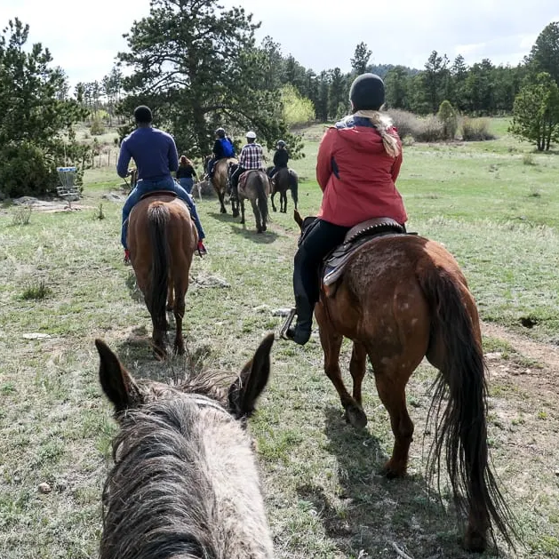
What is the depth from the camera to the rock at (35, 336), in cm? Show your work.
Edges: (22, 336), (51, 336)
Physical span across the line of sight: about 36.6 cm
Span in pixels = 51 - 22 = 29 px
Focal length: about 500 px
Depth = focal length * physical span / span in pixels = 500 * 36.6 / 29 = 631.0 cm
